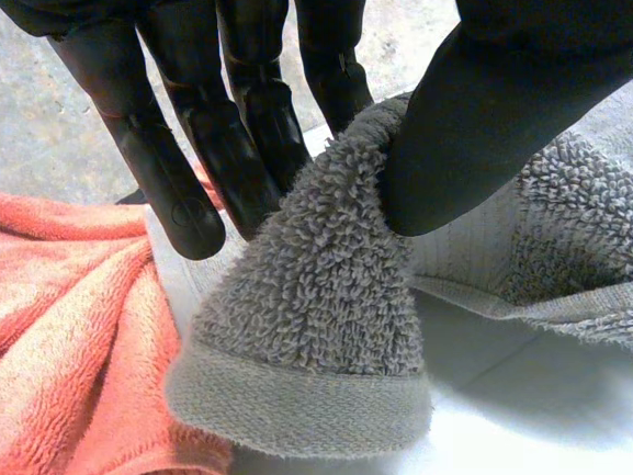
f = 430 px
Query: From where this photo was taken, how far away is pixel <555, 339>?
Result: Pixel <555, 339> sits about 21 centimetres away.
